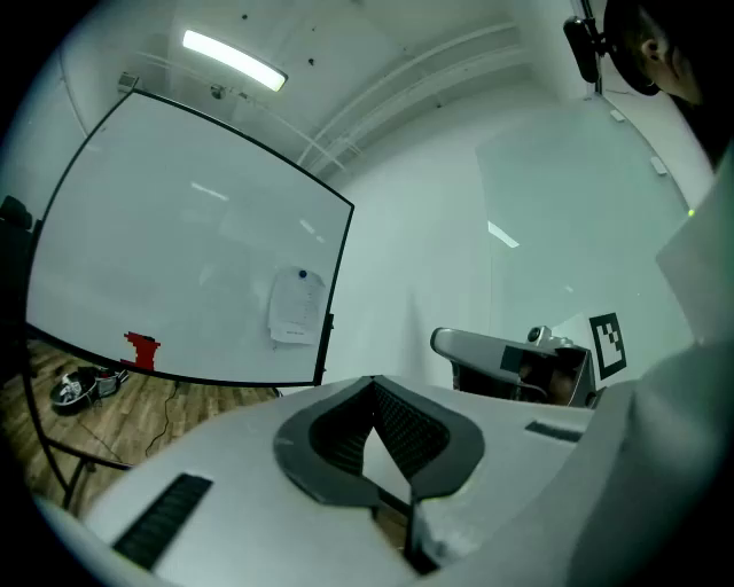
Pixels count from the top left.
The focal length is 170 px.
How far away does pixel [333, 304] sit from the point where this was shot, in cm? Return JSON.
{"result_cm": 149.4}
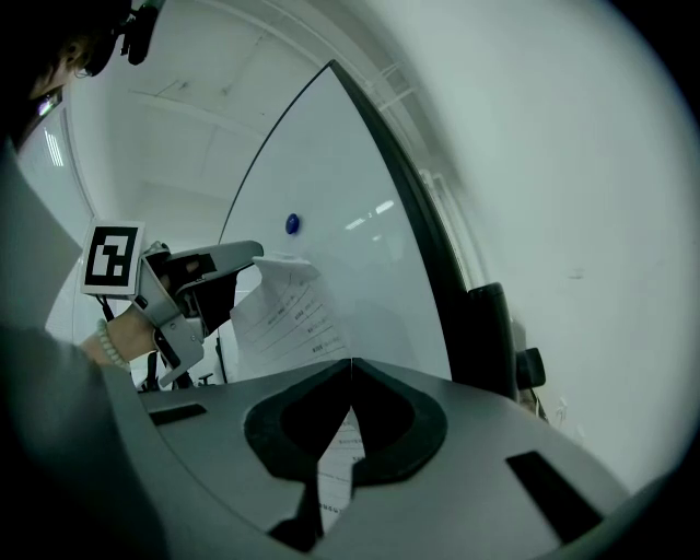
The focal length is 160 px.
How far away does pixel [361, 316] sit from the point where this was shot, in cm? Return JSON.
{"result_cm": 13.8}
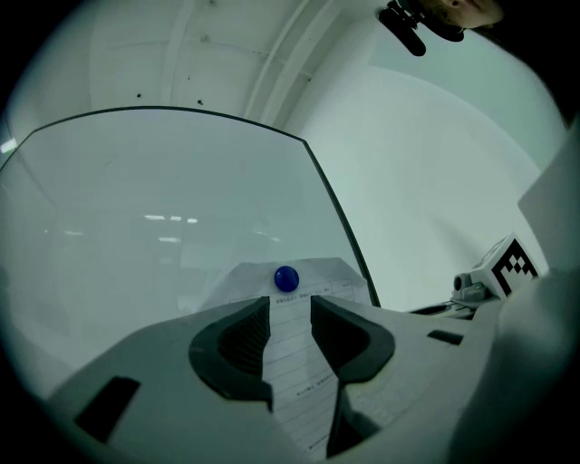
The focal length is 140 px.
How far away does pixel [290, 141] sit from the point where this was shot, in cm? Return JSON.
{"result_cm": 37.6}
